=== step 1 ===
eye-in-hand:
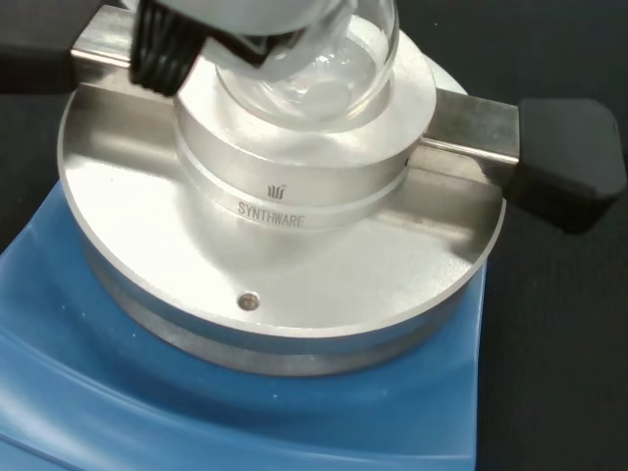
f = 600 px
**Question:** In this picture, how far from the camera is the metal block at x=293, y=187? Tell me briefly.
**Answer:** Roughly 16.2 cm from the viewpoint.

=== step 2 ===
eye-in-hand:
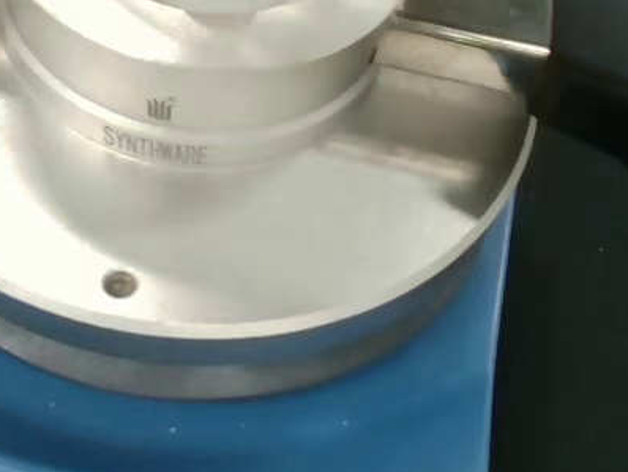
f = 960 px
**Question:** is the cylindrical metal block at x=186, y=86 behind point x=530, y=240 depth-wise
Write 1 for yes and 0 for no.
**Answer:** 0

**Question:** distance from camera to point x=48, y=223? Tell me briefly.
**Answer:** About 16.6 cm from the camera.

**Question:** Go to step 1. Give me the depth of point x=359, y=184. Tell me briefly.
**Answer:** Depth: 16.7 cm.

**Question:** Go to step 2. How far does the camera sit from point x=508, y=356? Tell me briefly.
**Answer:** Close to 27.5 cm.

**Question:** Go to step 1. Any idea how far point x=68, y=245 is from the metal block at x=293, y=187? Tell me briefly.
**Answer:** Just about 8.4 cm.

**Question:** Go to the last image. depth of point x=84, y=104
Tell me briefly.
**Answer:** Estimated at 16.9 cm.

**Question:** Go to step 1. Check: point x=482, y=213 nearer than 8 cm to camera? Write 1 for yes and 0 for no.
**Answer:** 0

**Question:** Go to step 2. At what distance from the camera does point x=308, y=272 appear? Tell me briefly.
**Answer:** About 17.1 cm from the camera.

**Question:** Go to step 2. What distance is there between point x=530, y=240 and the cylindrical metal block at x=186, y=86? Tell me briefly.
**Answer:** About 16.4 cm, straight-line.

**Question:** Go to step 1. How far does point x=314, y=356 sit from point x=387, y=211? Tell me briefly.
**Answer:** Approximately 4.9 cm.

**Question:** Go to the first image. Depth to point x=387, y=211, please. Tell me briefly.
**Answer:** 18.3 cm.

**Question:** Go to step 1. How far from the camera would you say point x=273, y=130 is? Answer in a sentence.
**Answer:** That's 16.1 cm.

